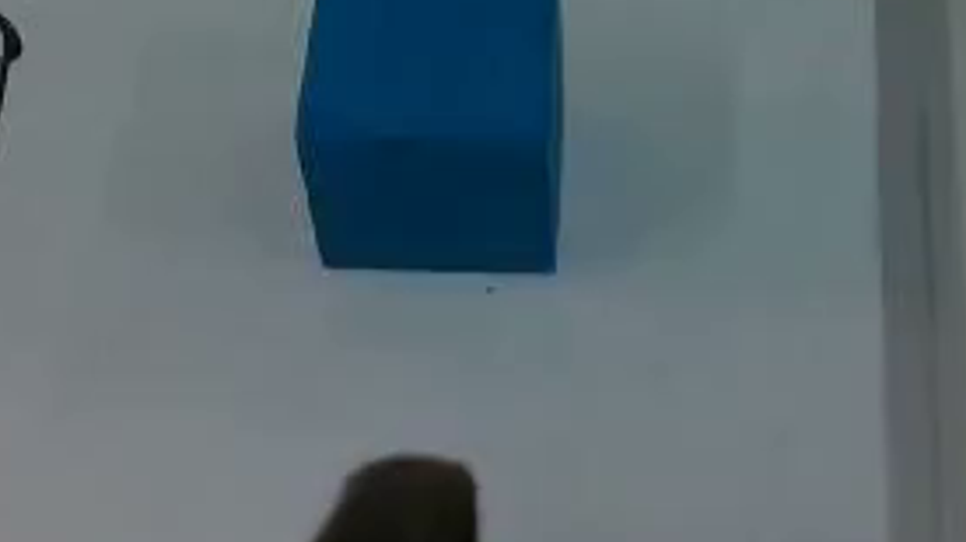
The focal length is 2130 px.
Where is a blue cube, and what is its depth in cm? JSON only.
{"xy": [435, 43], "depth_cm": 43.0}
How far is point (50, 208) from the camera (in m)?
0.467
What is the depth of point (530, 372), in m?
0.436
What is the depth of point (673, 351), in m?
0.438
